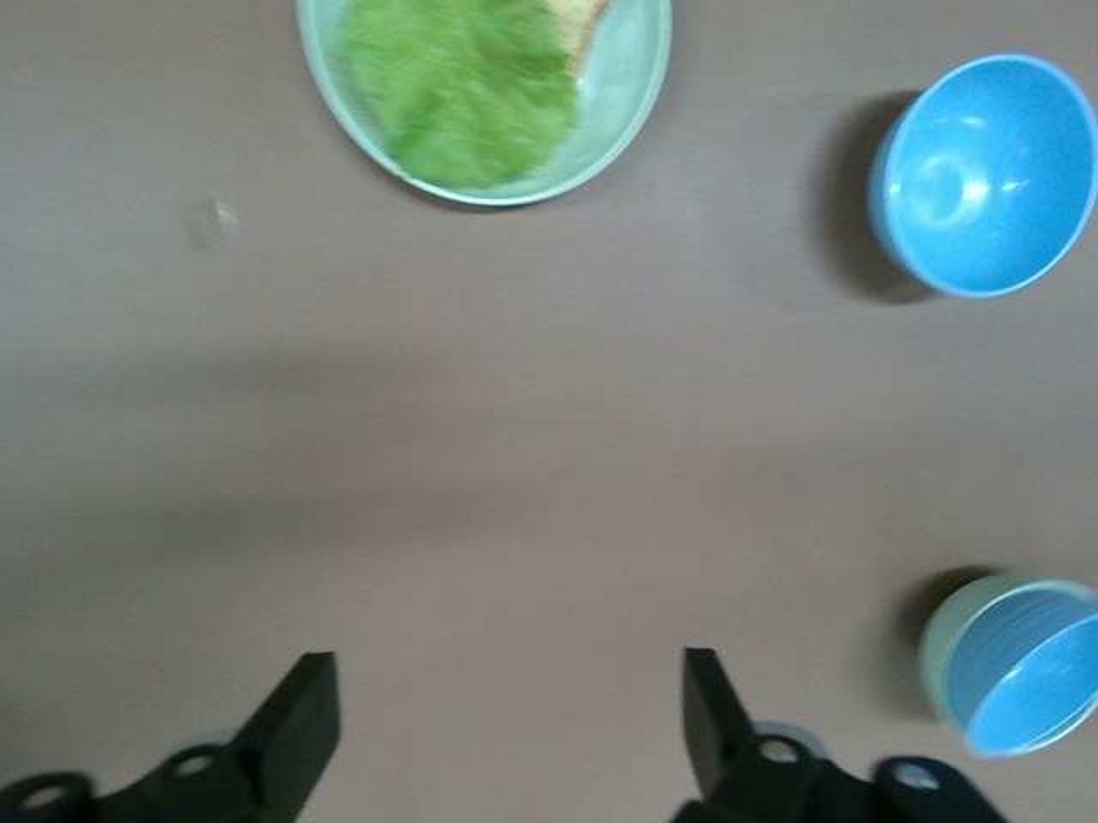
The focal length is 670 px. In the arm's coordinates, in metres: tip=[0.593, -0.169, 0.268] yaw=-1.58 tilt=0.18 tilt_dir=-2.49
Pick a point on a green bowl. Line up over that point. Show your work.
Green bowl: pixel (627, 60)
Spot straight below the gripper: (490, 418)
Gap right in the picture ~ 0.088 m
Gap up in the picture ~ 0.214 m
Picture right, in the arm's axes = (cos(yaw), sin(yaw)) = (cos(-1.58), sin(-1.58)) = (-0.009, -1.000)
Picture up, in the arm's axes = (-sin(yaw), cos(yaw)) = (1.000, -0.009)
Move = gap right * picture right + gap up * picture up = 0.088 * (-0.009, -1.000) + 0.214 * (1.000, -0.009) = (0.213, -0.090) m
Goal = tip + move = (0.593, -0.169) + (0.213, -0.090) = (0.806, -0.259) m
Distance to move = sqrt(0.213**2 + (-0.090)**2) = 0.231 m
Lined up before moving (within 0.02 m)? 0.231 >= 0.02, so no
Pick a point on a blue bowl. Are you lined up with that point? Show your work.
Blue bowl: pixel (1023, 647)
Spot straight below the gripper: (490, 418)
Gap right in the picture ~ 0.327 m
Gap up in the picture ~ -0.142 m
Picture right, in the arm's axes = (cos(yaw), sin(yaw)) = (cos(-1.58), sin(-1.58)) = (-0.009, -1.000)
Picture up, in the arm's axes = (-sin(yaw), cos(yaw)) = (1.000, -0.009)
Move = gap right * picture right + gap up * picture up = 0.327 * (-0.009, -1.000) + (-0.142) * (1.000, -0.009) = (-0.145, -0.326) m
Goal = tip + move = (0.593, -0.169) + (-0.145, -0.326) = (0.448, -0.495) m
Distance to move = sqrt((-0.145)**2 + (-0.326)**2) = 0.357 m
Lined up (within 0.02 m)? 0.357 >= 0.02, so no
